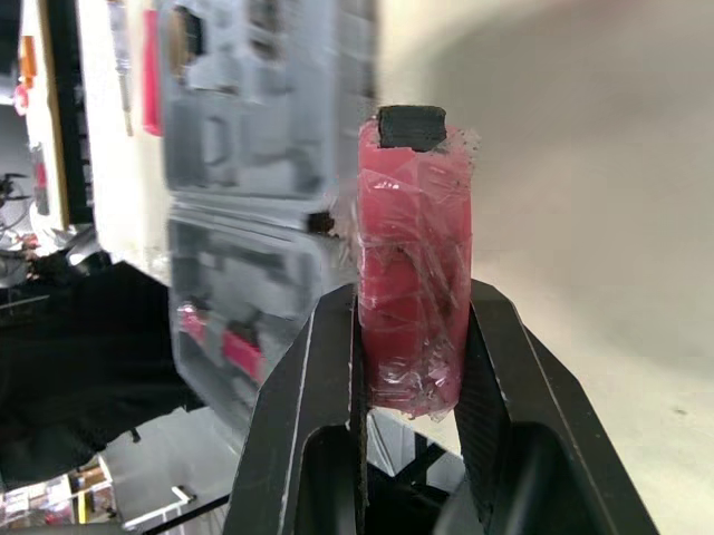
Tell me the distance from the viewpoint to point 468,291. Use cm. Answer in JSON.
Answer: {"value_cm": 7}
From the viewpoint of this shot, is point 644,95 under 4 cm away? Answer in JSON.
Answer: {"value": false}
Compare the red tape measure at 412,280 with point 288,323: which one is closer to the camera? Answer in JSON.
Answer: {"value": "red tape measure at 412,280"}
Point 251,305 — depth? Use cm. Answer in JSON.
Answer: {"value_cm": 23}
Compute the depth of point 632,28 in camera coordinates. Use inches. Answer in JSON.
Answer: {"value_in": 4}
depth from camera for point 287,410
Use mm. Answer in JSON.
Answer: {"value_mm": 60}
